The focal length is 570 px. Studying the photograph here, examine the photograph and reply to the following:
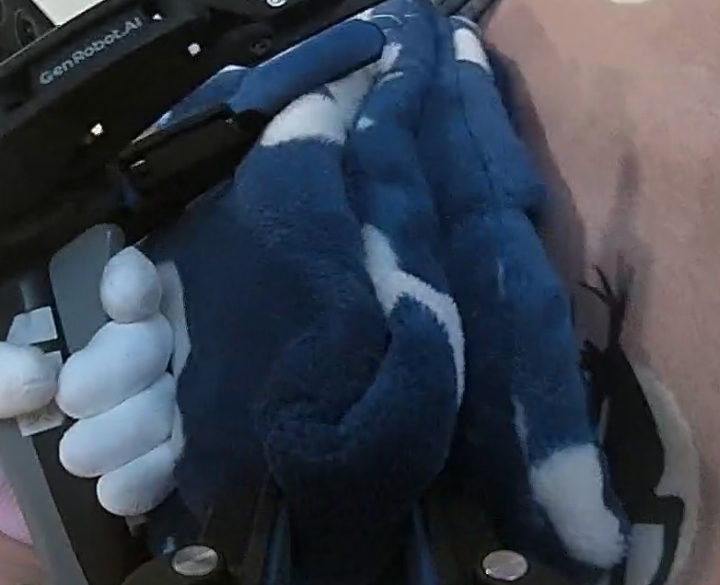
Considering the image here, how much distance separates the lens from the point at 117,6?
0.344 feet

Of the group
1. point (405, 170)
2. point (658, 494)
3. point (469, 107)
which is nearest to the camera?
point (658, 494)

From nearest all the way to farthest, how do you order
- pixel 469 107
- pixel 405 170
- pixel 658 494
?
pixel 658 494, pixel 405 170, pixel 469 107

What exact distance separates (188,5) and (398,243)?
7.0 centimetres

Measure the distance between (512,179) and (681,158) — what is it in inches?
1.65

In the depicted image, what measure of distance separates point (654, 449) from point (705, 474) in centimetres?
1.3

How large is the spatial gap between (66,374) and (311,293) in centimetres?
7.3

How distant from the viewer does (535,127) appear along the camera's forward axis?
18.2 centimetres

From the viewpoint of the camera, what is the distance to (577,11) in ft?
0.603

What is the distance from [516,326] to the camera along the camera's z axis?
0.342 ft

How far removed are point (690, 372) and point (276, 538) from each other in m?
0.080

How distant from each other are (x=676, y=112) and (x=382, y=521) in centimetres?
11.7

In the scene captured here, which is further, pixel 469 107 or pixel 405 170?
pixel 469 107

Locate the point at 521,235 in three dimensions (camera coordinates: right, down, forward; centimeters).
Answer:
(3.4, -1.2, 11.5)

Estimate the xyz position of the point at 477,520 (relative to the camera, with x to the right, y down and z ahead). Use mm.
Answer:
(20, 38, 88)

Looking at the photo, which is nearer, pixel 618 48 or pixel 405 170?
pixel 405 170

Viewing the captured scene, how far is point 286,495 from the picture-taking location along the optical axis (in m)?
0.094

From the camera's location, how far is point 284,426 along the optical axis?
0.094 metres

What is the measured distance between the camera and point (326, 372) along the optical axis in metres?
0.097

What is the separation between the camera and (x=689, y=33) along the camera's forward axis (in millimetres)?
122

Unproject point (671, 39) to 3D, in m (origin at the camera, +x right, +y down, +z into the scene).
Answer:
(0.086, -0.071, 0.129)

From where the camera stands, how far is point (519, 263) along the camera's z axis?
110 mm

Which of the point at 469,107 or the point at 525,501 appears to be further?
the point at 469,107
